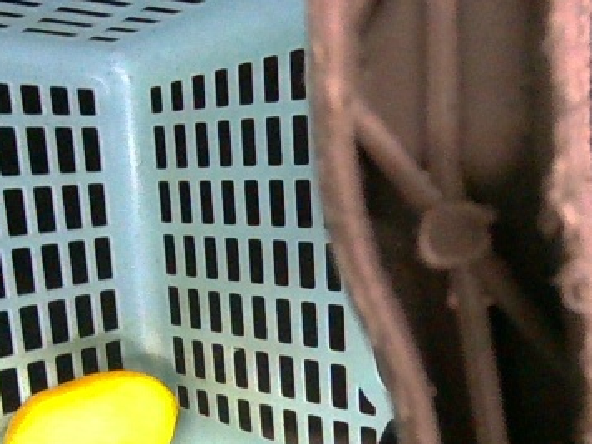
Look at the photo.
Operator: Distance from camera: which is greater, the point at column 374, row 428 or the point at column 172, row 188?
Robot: point at column 172, row 188
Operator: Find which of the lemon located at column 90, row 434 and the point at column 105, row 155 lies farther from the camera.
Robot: point at column 105, row 155
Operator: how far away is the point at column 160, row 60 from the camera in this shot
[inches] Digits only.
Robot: 12.9
